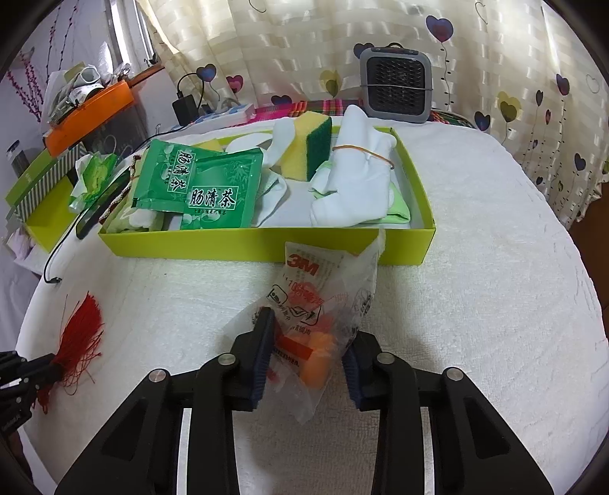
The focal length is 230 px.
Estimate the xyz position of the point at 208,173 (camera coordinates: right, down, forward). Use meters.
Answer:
(-0.077, -0.066, 0.171)

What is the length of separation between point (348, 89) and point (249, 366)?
20.81 inches

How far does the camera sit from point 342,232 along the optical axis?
0.399 ft

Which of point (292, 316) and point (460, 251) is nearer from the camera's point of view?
point (292, 316)

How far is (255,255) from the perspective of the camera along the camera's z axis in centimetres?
14.9

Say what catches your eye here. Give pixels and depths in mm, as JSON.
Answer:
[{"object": "green box", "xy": [244, 247], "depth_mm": 144}]

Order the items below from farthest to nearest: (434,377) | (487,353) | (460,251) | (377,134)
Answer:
(377,134), (460,251), (487,353), (434,377)

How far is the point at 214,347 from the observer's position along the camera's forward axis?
0.124m

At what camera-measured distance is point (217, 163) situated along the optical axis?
17.0cm

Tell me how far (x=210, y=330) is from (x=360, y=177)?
139mm

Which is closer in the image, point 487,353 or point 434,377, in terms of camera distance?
point 434,377

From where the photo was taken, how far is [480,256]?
0.136 m

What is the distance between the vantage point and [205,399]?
57 millimetres

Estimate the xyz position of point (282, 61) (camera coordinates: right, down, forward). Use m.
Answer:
(-0.042, -0.408, 0.366)

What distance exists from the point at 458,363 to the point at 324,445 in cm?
8.1

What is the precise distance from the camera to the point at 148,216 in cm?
16.4

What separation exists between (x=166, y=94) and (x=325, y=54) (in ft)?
1.379

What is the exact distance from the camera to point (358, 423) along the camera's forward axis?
8.9 cm
